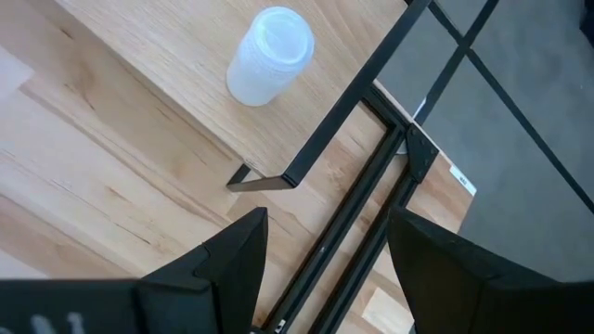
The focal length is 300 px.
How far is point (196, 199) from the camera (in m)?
0.317
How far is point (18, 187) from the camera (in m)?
0.255
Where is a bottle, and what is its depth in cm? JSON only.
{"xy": [275, 50], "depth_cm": 14.0}
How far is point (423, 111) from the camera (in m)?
1.515
